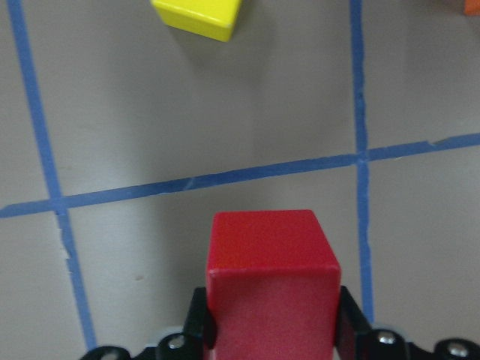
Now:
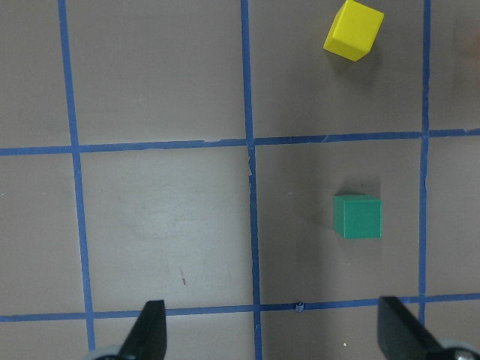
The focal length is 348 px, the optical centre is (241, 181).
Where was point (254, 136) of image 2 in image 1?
[63, 194]
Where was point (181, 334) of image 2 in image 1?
out of view
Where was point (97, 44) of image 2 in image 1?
out of view
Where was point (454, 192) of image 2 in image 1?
[416, 246]
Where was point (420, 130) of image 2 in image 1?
[353, 151]
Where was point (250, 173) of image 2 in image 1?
[66, 256]
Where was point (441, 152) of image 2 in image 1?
[392, 185]
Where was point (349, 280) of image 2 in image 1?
out of view
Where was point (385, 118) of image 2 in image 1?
[292, 138]
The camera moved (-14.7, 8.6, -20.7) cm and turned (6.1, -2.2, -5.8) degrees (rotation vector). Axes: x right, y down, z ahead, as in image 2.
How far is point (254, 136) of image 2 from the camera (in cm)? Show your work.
Same point in image 1: (63, 194)
Lens distortion: small
Without the rotation = (63, 194) rotated by (-6.1, 2.2, 5.8) degrees = (76, 213)
Shift in x = 76 - 254 = -178 px
Pixels from centre = 76 - 241 = -165 px
Depth = (focal length · move right - pixels from centre · move ahead) / shift = (348 · (-14.7) - (-165) · (-20.7)) / (-178) = (-5115.6 - 3415.5) / (-178) = -8531.1 / (-178) = 47.9 cm
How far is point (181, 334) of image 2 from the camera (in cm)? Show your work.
Same point in image 1: out of view, so can't triangulate
Depth ≈ 50.4 cm
